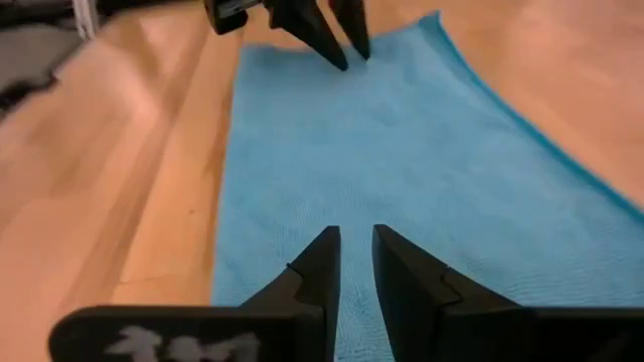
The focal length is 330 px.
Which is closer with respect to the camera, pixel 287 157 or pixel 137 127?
pixel 287 157

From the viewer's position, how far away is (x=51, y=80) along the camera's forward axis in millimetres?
362

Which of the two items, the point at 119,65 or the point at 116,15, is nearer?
the point at 119,65

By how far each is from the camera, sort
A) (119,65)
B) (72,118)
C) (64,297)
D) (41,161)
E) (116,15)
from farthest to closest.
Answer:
(116,15), (119,65), (72,118), (41,161), (64,297)

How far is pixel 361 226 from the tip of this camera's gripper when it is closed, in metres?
0.07

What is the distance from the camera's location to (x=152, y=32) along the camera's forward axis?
0.45 metres

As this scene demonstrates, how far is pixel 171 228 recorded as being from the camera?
190mm

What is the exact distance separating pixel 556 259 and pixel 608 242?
2.7cm

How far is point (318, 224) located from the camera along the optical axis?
18.0 centimetres

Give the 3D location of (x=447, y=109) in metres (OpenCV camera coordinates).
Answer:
(0.092, -0.054, 0.240)

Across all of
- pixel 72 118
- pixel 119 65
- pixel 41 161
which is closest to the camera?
pixel 41 161

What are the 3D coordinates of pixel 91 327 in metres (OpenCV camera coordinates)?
(-0.025, 0.016, 0.035)

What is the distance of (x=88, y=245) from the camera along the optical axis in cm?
18.9

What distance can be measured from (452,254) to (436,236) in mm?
12

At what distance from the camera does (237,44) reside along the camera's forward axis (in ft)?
1.24

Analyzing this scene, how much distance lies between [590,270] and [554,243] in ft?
0.06

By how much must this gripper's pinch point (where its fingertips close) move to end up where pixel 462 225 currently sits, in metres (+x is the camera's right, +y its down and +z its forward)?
(0.061, 0.004, 0.059)

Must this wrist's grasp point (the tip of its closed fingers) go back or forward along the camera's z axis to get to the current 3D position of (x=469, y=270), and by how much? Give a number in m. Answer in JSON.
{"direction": "forward", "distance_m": 0.041}

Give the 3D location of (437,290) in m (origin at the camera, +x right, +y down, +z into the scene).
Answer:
(0.022, 0.021, 0.063)

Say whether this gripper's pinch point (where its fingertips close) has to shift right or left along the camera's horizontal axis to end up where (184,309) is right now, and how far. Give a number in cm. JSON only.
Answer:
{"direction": "left", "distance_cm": 2.6}

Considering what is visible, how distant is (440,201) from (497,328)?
0.480ft

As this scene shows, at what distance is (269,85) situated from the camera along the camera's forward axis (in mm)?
297

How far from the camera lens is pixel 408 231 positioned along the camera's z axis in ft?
0.56

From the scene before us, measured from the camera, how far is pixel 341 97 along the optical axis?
0.27 metres

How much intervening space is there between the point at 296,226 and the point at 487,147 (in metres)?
0.13
